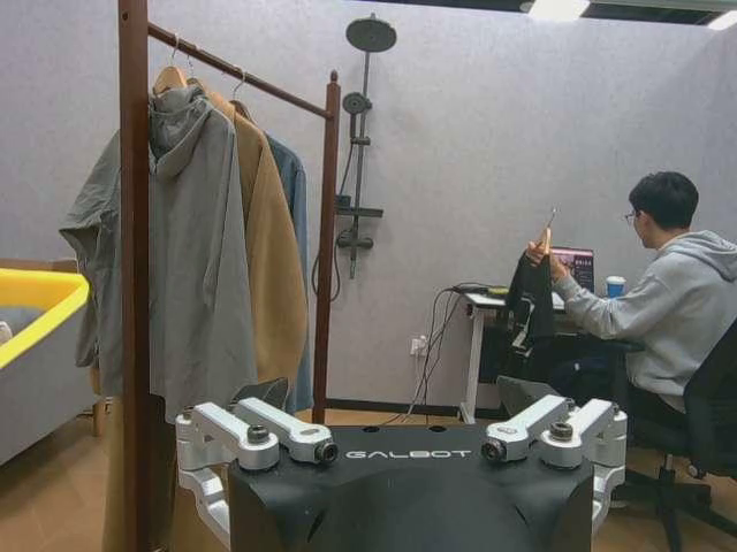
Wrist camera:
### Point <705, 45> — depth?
230 centimetres

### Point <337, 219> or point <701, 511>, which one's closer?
point <701, 511>

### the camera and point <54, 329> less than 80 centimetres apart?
no

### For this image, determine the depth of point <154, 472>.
101 centimetres

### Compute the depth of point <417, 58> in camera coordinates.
233 centimetres

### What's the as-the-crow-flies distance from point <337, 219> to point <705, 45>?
207 centimetres

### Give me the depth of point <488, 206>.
241 centimetres

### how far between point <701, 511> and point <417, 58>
230 centimetres

